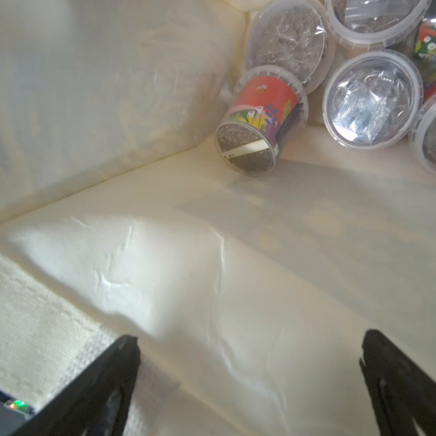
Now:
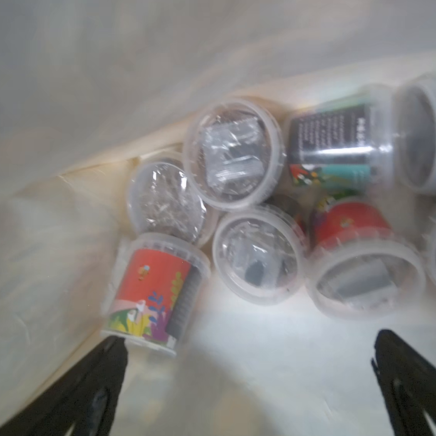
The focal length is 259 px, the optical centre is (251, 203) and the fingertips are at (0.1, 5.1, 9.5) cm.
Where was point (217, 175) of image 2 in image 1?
[358, 7]
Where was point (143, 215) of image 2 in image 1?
[260, 52]
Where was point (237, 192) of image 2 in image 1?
[372, 29]
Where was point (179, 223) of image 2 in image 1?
[294, 64]
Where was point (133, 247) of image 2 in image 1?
[250, 73]
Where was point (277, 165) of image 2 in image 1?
[423, 8]
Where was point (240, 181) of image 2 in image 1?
[380, 18]
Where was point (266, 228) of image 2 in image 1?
[387, 72]
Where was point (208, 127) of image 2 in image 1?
out of view
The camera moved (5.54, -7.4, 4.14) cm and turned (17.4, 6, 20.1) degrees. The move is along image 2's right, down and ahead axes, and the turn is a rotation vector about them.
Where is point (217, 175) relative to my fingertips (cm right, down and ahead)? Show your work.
In image 1: (358, 7)
Lens distortion: small, but non-square pixels can throw off triangulation
Depth ≈ 19.0 cm
Right of the camera ≈ -2.5 cm
Down from the camera ≈ -1.9 cm
From the fingertips = (right, down, depth) - fingertips = (-2.5, -1.9, 19.0) - (0.1, 5.1, 9.5) = (-2.6, -7.0, 9.5) cm
Is that point where the fingertips would close? no
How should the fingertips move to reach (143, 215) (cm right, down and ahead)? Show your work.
In image 1: (260, 52)
Lens distortion: small, but non-square pixels can throw off triangulation
Depth ≈ 21.7 cm
Right of the camera = (x - centre x) * depth / focal length = (143 - 251) * 21.7 / 259 = -9.0 cm
Down from the camera = (y - centre y) * depth / focal length = (215 - 203) * 21.7 / 259 = 1.0 cm
From the fingertips = (right, down, depth) - fingertips = (-9.0, 1.0, 21.7) - (0.1, 5.1, 9.5) = (-9.1, -4.1, 12.2) cm
Is that point where the fingertips would close? no
